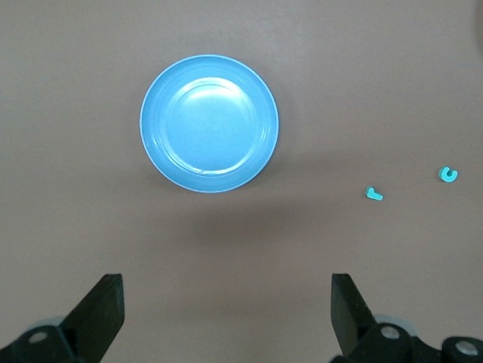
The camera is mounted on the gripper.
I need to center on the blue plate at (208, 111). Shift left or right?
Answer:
left
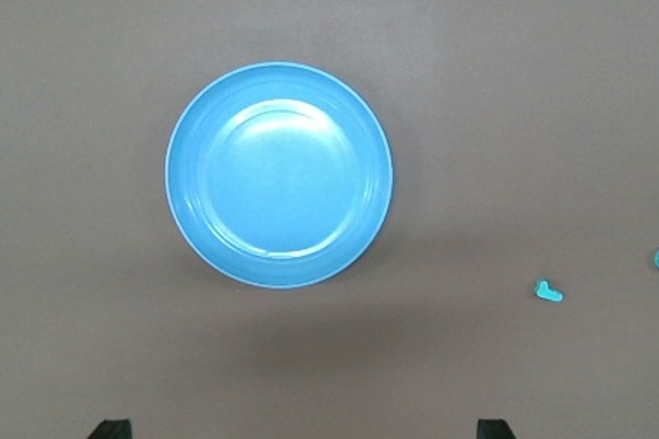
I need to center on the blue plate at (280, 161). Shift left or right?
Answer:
left
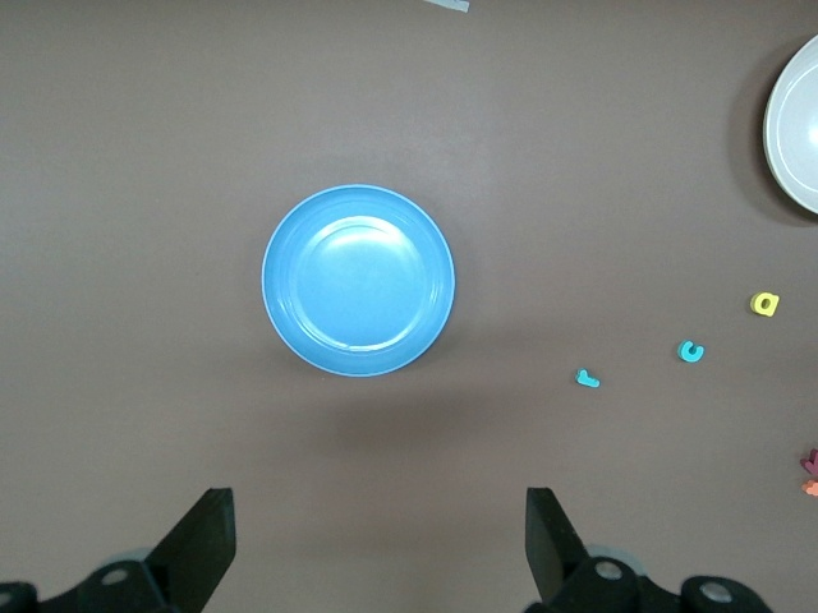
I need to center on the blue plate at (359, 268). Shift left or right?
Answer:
left
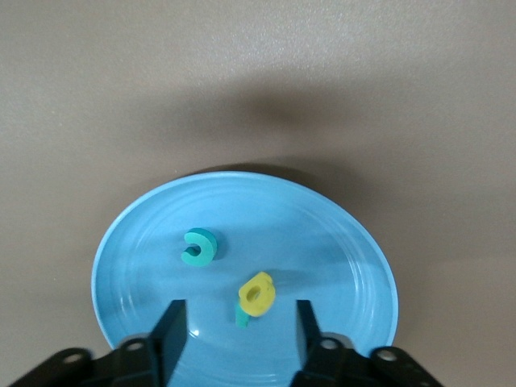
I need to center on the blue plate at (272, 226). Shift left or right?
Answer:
right
